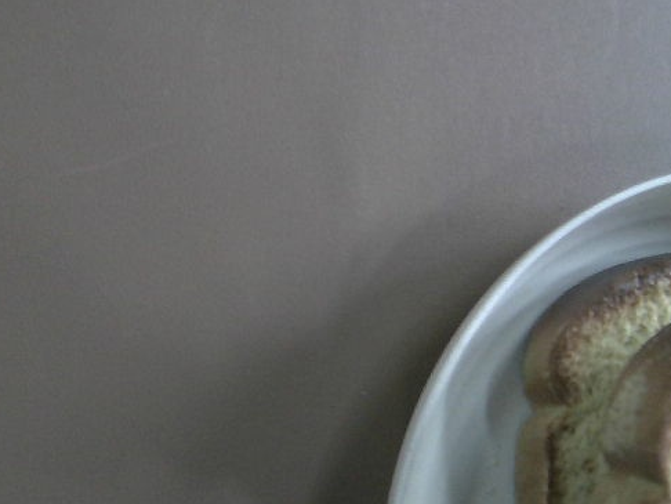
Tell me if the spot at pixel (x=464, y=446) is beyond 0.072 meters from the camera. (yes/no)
Yes
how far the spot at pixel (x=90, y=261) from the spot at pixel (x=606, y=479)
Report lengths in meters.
0.124
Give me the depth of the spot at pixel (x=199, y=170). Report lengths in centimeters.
15.5
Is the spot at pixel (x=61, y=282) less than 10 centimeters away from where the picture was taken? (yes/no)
No
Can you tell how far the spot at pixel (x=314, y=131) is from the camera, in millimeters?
161
